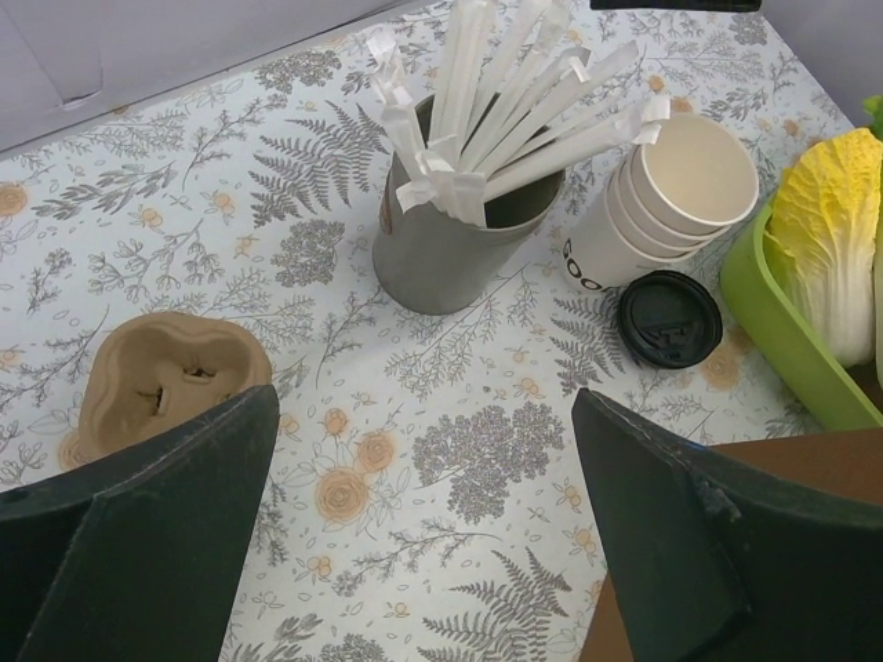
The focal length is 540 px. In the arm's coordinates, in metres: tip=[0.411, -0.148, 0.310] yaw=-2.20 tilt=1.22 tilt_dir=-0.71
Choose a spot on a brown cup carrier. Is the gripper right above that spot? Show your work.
Brown cup carrier: pixel (167, 366)
Spot straight below the gripper: (349, 478)
Offset right in the image ≈ -0.132 m
Offset up in the image ≈ 0.069 m
Image right, in the arm's axes = (cos(yaw), sin(yaw)) = (cos(-2.20), sin(-2.20)) = (-0.589, -0.808)
Image up, in the arm's axes = (-sin(yaw), cos(yaw)) = (0.808, -0.589)
Move = offset right * image right + offset up * image up = -0.132 * (-0.589, -0.808) + 0.069 * (0.808, -0.589) = (0.134, 0.066) m
New position = tip + move = (0.411, -0.148) + (0.134, 0.066) = (0.545, -0.082) m
Length of the move = sqrt(0.134^2 + 0.066^2) = 0.149 m
Lined up (within 0.02 m)? 0.149 >= 0.02, so no
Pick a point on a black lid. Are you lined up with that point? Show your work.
Black lid: pixel (669, 320)
Spot straight below the gripper: (349, 478)
Offset right in the image ≈ 0.279 m
Offset up in the image ≈ 0.142 m
Image right, in the arm's axes = (cos(yaw), sin(yaw)) = (cos(-2.20), sin(-2.20)) = (-0.589, -0.808)
Image up, in the arm's axes = (-sin(yaw), cos(yaw)) = (0.808, -0.589)
Move = offset right * image right + offset up * image up = 0.279 * (-0.589, -0.808) + 0.142 * (0.808, -0.589) = (-0.050, -0.309) m
New position = tip + move = (0.411, -0.148) + (-0.050, -0.309) = (0.361, -0.457) m
Length of the move = sqrt((-0.050)^2 + (-0.309)^2) = 0.313 m
Lined up (within 0.02 m)? 0.313 >= 0.02, so no
